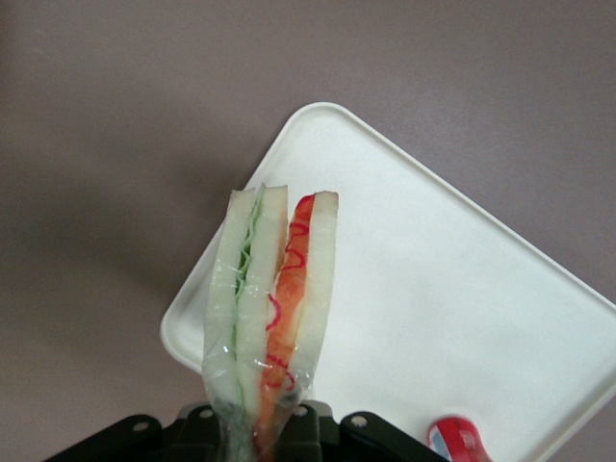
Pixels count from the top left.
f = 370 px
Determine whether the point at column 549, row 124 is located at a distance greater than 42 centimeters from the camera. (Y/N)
N
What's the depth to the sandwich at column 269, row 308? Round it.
Relative to the camera, the sandwich at column 269, row 308 sits at a depth of 12 centimeters.
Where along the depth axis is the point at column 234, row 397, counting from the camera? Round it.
Seen from the camera, the point at column 234, row 397 lies at a depth of 11 centimeters.
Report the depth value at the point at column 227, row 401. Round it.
The z-distance from the camera to the point at column 227, row 401 is 11 centimeters.
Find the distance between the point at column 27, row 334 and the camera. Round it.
In camera coordinates, the point at column 27, row 334 has a depth of 35 centimeters.
